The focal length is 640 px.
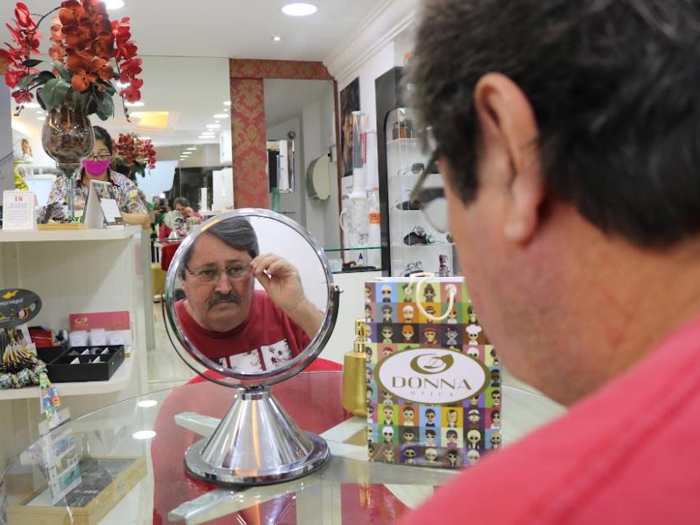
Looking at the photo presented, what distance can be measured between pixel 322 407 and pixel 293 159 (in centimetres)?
432

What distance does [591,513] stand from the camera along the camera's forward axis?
226mm

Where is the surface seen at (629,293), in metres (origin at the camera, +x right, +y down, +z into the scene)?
(0.15, 0.02, 0.34)

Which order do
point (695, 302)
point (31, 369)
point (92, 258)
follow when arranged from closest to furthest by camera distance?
point (695, 302) < point (31, 369) < point (92, 258)

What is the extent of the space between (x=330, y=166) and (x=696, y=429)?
17.3ft

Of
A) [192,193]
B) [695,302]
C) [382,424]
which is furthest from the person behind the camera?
[192,193]

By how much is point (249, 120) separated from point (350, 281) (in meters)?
2.60

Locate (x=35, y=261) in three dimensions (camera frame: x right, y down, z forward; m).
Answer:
(-0.91, 0.00, 1.87)

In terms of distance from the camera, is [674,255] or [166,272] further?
[166,272]

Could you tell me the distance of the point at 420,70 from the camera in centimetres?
42

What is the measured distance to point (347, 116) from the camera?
5.13 meters

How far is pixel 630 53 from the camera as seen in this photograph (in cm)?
33

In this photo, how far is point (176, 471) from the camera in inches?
39.1

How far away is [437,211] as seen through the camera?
510 mm

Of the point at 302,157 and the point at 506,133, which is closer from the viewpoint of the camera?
the point at 506,133

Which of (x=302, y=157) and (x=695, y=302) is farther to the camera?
(x=302, y=157)

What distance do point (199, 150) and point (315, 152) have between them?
3.16 ft

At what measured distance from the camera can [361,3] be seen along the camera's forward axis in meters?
4.05

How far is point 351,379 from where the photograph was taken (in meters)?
1.21

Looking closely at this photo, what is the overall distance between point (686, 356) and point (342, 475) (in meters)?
0.79

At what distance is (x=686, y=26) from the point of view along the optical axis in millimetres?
323

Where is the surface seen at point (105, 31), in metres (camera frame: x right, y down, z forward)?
(-0.63, -0.59, 1.66)

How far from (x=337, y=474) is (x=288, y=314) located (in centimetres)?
25
